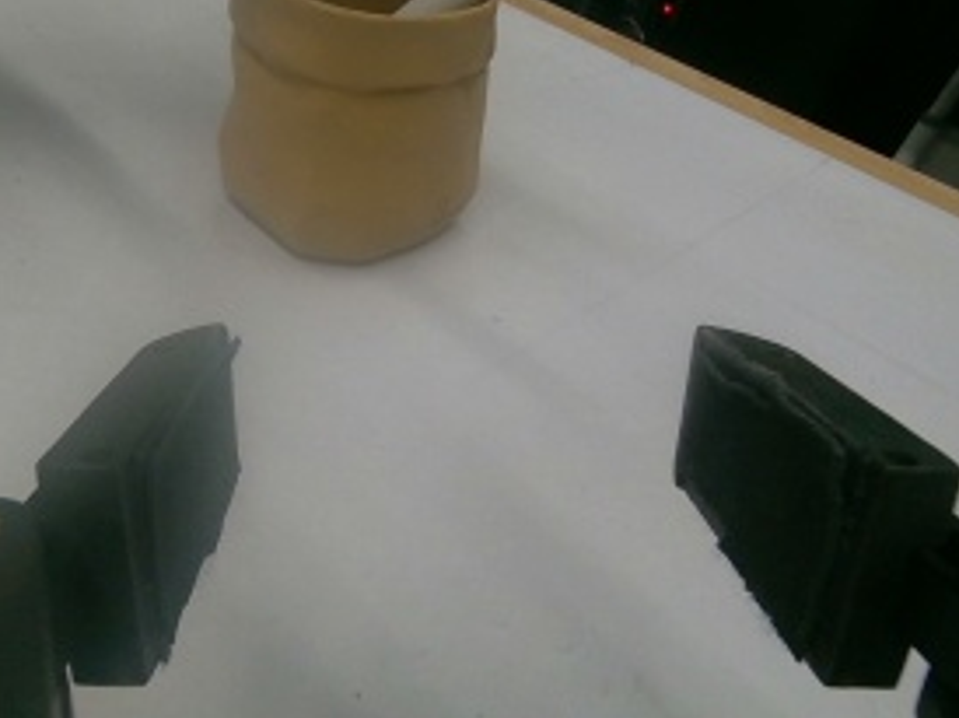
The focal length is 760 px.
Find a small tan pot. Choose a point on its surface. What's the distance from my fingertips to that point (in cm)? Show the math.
Where the fingertips would meet: pixel (458, 401), depth ≈ 11.2 cm
Small tan pot: pixel (351, 138), depth ≈ 21.0 cm
Forward = object depth − fingertip depth = 21.0 − 11.2 = 9.8 cm
Right of the fingertips ≈ -2.2 cm
Down from the fingertips ≈ -6.7 cm
Distance = √(forward² + right² + down²) = √(9.8² + (-2.2)² + (-6.7)²) = 12.1 cm
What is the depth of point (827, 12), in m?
1.454
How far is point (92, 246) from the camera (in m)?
0.226
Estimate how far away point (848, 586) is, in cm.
7.1
